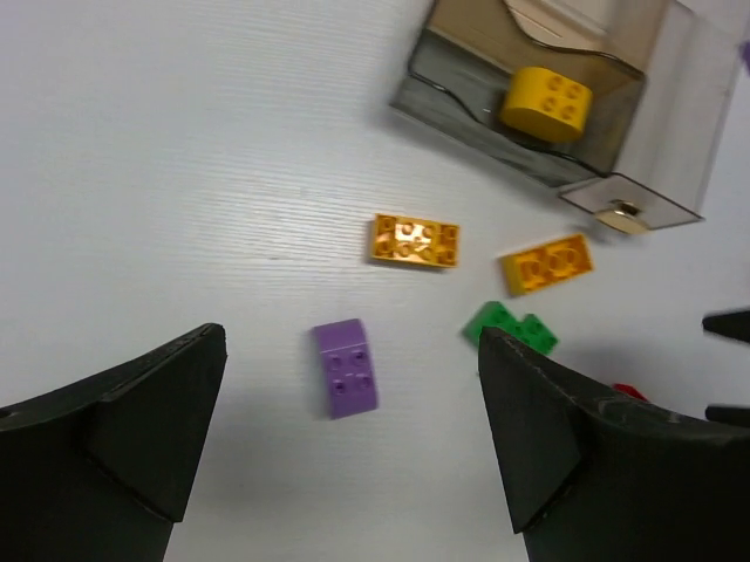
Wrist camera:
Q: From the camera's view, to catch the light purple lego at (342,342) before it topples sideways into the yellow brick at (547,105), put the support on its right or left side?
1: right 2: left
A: 1: right
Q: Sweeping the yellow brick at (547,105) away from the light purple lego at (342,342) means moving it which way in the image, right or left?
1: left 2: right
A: 2: right
